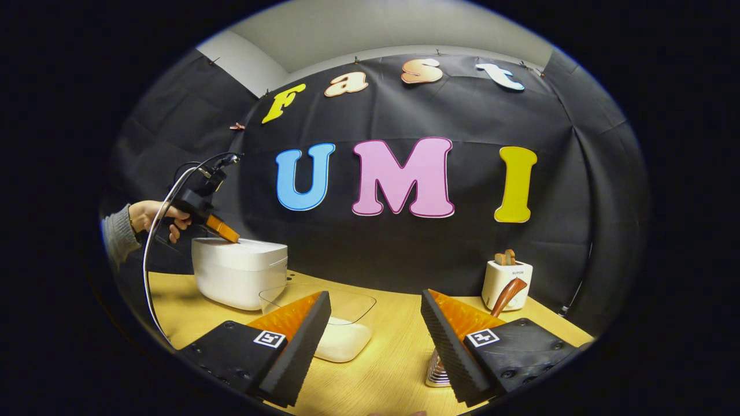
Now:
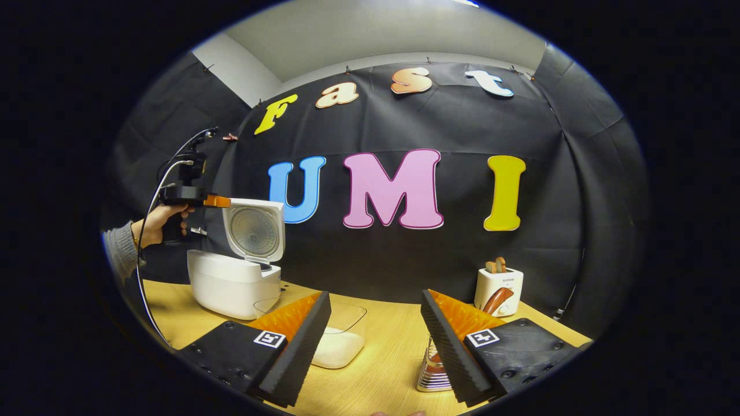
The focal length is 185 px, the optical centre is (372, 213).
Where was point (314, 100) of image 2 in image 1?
[322, 89]
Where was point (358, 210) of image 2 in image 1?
[368, 197]
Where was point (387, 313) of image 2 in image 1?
[395, 303]
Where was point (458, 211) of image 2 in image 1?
[469, 201]
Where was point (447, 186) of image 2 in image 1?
[458, 175]
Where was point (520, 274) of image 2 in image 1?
[529, 267]
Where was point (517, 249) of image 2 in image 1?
[527, 242]
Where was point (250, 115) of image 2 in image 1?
[257, 105]
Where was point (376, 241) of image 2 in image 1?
[385, 229]
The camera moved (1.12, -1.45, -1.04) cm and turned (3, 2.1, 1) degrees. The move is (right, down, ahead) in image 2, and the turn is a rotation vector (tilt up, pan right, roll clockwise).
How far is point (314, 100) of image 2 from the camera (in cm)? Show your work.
In image 1: (322, 89)
Lens distortion: too large to triangulate
Depth ≈ 79.8 cm
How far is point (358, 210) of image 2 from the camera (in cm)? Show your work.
In image 1: (368, 197)
Lens distortion: small
Corrected for the turn = (368, 197) rotated by (-3, -2.1, -1) degrees = (361, 207)
Disparity in x = 361 − 358 = 3 px, too small to triangulate
Depth ≈ 66.5 cm
